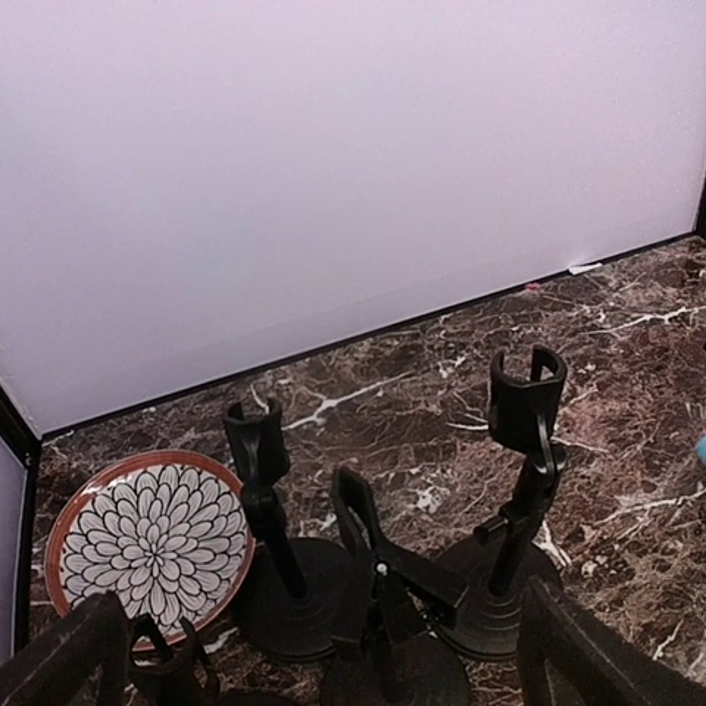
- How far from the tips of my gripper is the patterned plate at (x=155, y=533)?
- 396 millimetres.
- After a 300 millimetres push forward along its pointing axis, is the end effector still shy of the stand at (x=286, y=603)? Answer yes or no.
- No.
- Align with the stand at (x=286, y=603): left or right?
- Left.
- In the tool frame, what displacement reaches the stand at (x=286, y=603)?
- Left by 24 millimetres, down by 238 millimetres, forward by 190 millimetres.
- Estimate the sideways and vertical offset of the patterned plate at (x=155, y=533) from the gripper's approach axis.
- Left by 151 millimetres, down by 245 millimetres.
